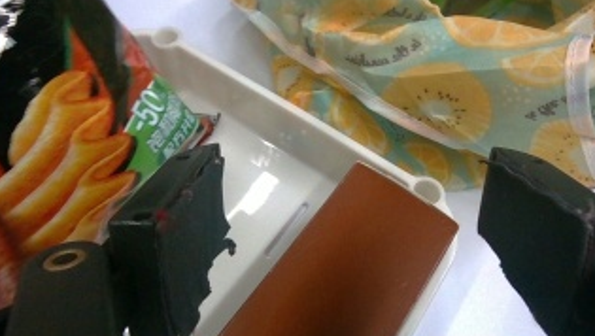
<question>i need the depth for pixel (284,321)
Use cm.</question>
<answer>13.6 centimeters</answer>
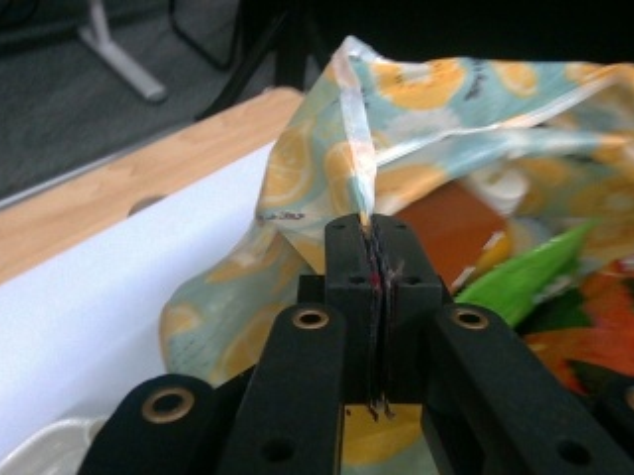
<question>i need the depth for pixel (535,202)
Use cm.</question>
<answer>20.9 centimeters</answer>
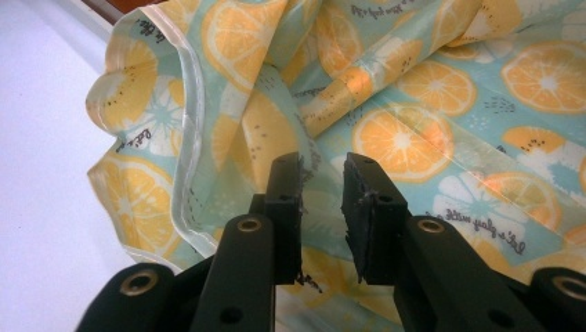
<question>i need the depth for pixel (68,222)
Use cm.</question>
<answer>16.3 centimeters</answer>
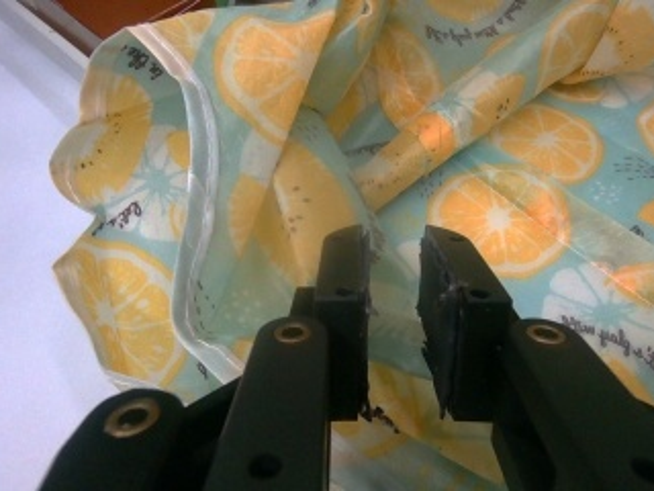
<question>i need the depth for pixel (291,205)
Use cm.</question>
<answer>13.1 centimeters</answer>
